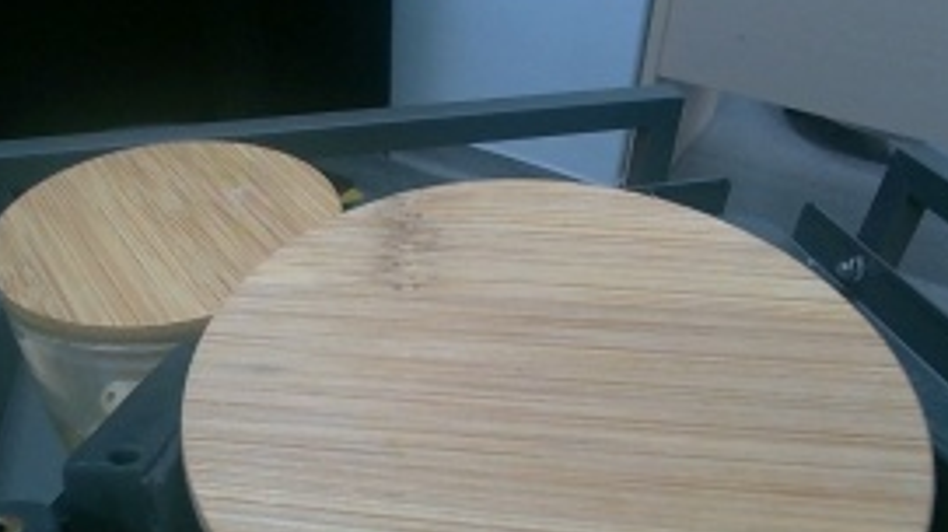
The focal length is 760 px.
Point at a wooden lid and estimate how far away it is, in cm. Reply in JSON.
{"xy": [557, 442], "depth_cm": 6.7}
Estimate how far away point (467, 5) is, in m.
1.451
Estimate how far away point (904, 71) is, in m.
1.240
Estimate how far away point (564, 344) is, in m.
0.076
